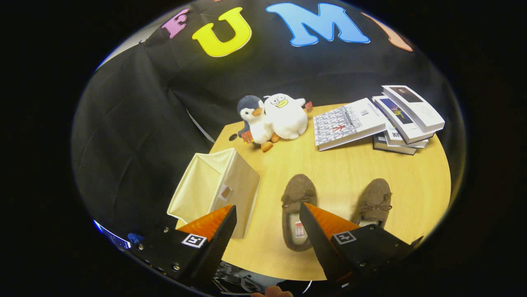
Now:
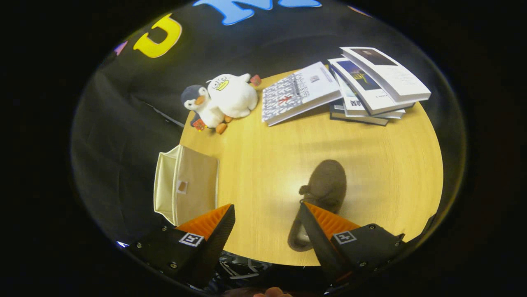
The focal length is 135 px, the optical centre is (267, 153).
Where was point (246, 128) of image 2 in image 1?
[294, 149]
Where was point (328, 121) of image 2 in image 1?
[371, 151]
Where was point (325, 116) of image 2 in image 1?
[368, 146]
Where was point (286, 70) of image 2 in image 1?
[335, 102]
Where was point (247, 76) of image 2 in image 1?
[302, 100]
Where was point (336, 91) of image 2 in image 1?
[382, 124]
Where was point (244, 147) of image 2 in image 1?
[292, 166]
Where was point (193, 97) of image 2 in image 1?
[252, 107]
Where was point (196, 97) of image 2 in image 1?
[255, 107]
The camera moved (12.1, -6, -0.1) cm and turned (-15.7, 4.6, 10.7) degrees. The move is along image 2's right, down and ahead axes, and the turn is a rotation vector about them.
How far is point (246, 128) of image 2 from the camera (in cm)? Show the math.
Same point in image 1: (294, 149)
Lens distortion: too large to triangulate
Depth by eye ≈ 46.8 cm
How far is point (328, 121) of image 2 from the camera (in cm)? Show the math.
Same point in image 1: (371, 151)
Lens distortion: too large to triangulate
Depth by eye ≈ 33.8 cm
